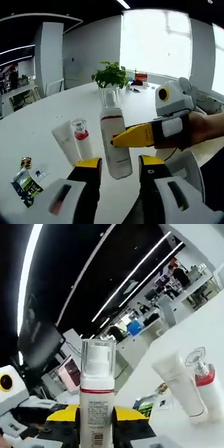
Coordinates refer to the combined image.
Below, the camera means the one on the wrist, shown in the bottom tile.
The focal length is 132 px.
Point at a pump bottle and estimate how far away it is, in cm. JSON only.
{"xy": [97, 399], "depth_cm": 9.9}
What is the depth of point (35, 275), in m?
2.082
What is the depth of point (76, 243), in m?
1.914
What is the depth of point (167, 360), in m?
0.201
